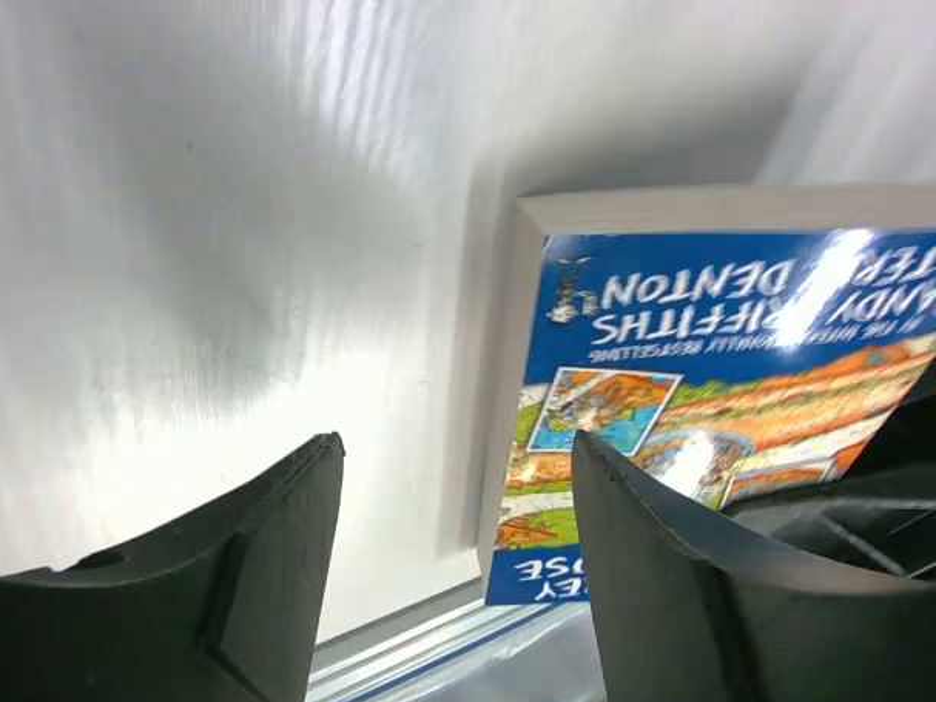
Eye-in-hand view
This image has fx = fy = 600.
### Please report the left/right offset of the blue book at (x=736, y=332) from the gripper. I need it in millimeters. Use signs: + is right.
80

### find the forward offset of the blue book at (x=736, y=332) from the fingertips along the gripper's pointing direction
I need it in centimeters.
3.8

